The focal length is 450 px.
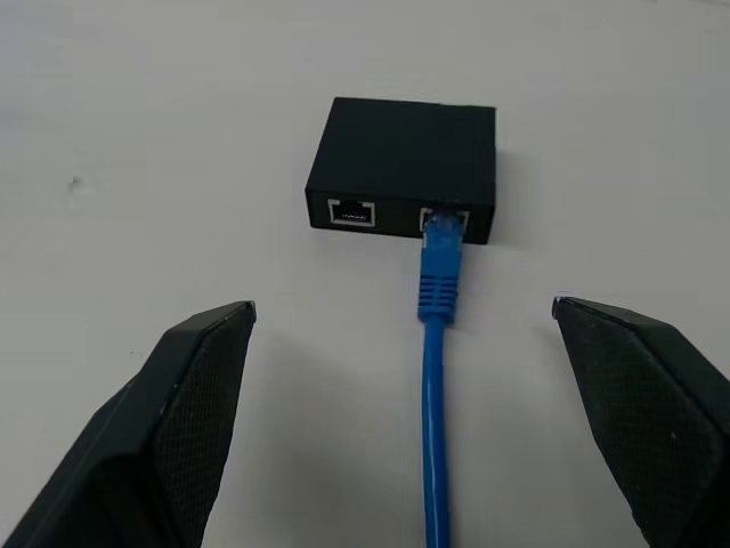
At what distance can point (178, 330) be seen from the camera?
7.5cm

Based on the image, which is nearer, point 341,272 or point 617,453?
point 617,453

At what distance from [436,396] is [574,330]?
35 millimetres

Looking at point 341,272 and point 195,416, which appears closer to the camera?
point 195,416

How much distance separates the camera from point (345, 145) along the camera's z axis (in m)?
0.141

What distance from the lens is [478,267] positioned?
0.137 meters

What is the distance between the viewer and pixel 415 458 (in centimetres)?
10.8

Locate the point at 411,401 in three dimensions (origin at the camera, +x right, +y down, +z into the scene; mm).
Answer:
(13, 33, 115)

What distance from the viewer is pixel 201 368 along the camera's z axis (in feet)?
0.228

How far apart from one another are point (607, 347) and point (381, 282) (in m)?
0.069

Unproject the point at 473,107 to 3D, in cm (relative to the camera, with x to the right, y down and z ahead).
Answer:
(3.8, -5.4, 14.8)

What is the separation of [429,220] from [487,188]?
0.061 ft

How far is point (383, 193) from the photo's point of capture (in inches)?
5.06

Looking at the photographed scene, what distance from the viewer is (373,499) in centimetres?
10.3

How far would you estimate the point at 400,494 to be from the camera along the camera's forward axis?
104 millimetres

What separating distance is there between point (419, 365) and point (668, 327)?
0.200 feet

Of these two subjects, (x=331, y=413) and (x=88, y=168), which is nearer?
(x=331, y=413)

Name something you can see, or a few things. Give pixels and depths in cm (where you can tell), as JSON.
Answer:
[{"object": "small matte-black square box", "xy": [408, 167], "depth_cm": 13.4}, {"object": "thin bright-blue Ethernet cable", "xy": [435, 377]}]
